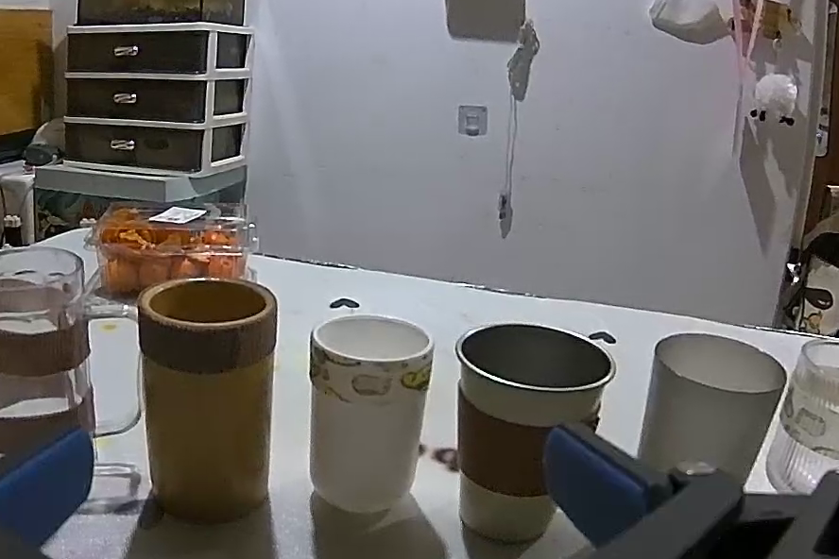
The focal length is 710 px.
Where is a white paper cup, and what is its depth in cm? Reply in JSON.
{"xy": [369, 364], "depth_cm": 34.0}
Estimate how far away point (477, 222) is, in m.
1.359
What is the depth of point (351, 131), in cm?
140.7
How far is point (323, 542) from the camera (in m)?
0.356
